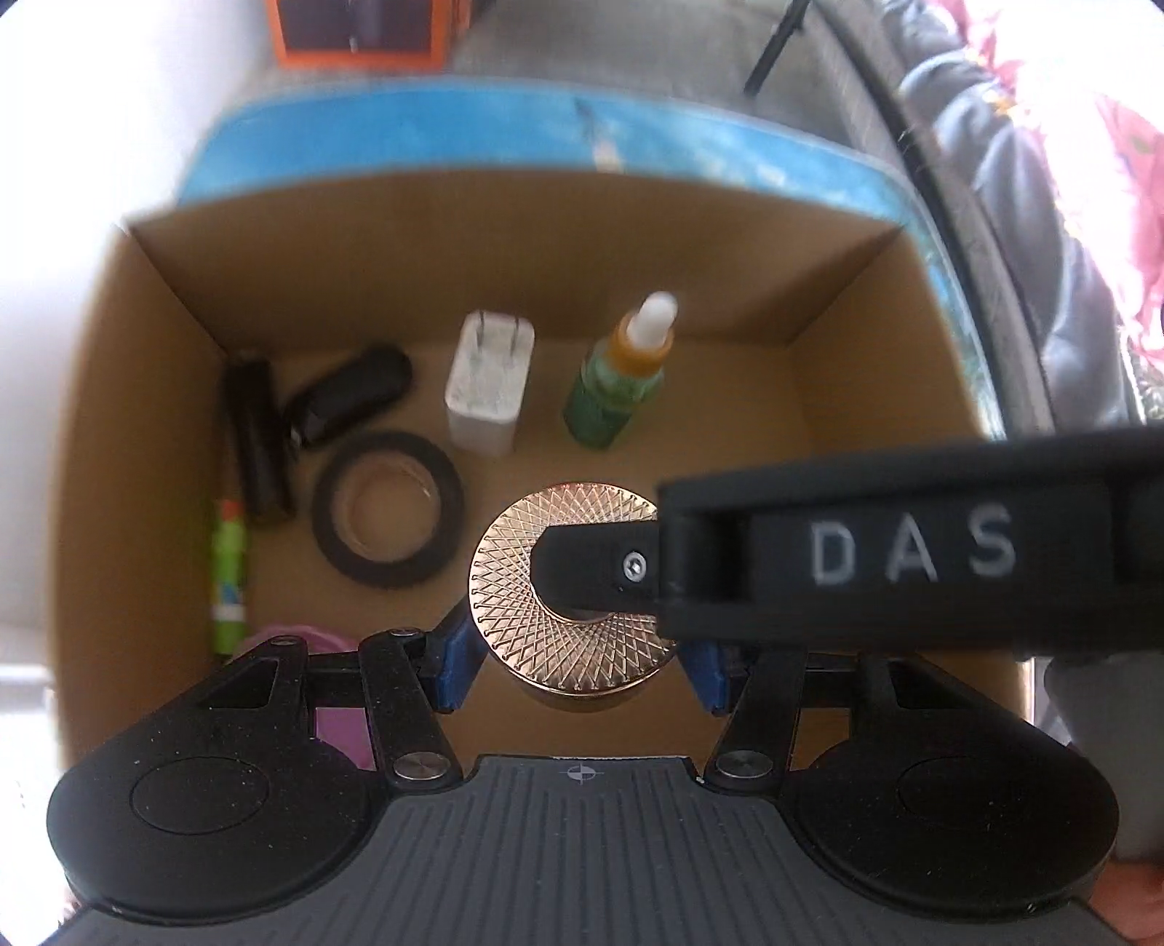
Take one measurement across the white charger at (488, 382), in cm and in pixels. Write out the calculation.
Physical span: about 2.7 cm
Edges: (450, 374), (524, 391)
Span in pixels = sqrt((524 - 450)^2 + (391 - 374)^2) = 76 px
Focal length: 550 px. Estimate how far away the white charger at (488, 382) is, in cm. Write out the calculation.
Depth = focal length * physical span / span in pixels = 550 * 2.7 / 76 = 19.5 cm
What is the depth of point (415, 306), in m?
0.20
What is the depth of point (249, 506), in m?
0.19
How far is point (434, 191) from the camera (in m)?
0.14
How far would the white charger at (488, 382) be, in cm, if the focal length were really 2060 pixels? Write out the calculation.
Depth = focal length * physical span / span in pixels = 2060 * 2.7 / 76 = 73.2 cm
